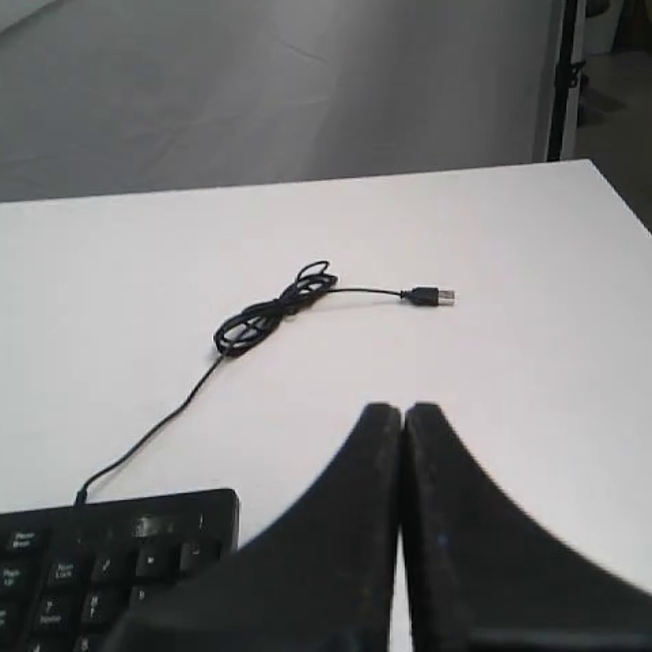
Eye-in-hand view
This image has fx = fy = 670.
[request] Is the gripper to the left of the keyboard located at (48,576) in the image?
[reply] Nope.
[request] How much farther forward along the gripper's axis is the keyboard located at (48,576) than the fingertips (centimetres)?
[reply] 14
